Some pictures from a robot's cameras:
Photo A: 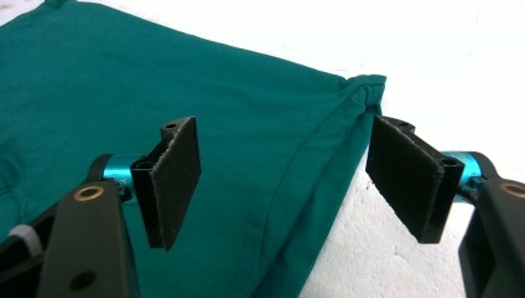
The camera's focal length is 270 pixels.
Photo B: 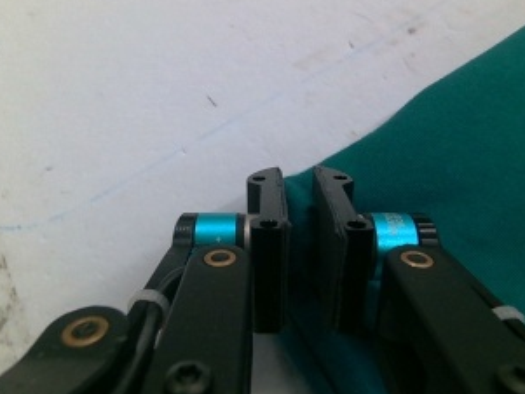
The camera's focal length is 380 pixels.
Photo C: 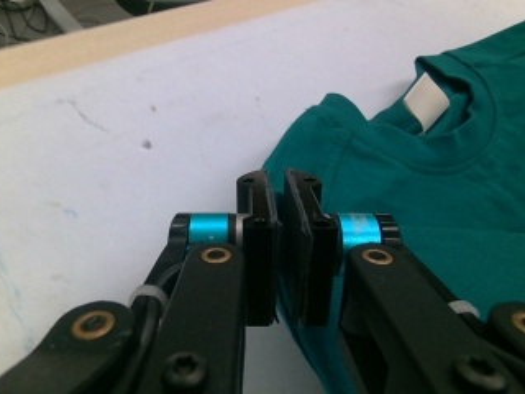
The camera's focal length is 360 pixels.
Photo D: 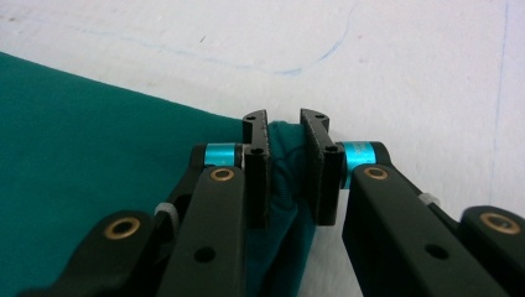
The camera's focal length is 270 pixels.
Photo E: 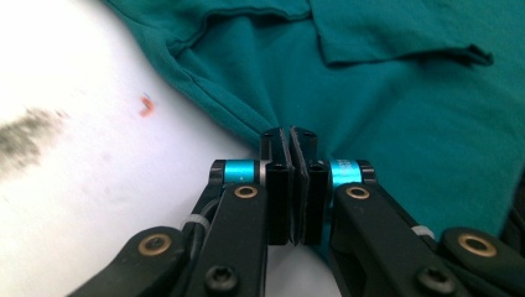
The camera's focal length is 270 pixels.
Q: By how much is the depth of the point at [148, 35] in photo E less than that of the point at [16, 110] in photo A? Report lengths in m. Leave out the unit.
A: 0.063
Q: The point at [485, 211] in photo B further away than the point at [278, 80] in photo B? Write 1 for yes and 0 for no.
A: 0
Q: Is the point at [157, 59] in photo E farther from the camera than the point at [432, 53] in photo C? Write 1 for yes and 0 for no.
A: 0
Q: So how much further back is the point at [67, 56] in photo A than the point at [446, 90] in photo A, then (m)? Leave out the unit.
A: 0.039
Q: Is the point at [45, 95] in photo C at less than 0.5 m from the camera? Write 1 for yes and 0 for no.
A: 1
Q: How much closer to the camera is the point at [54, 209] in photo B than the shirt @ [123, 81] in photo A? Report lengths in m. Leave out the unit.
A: 0.099
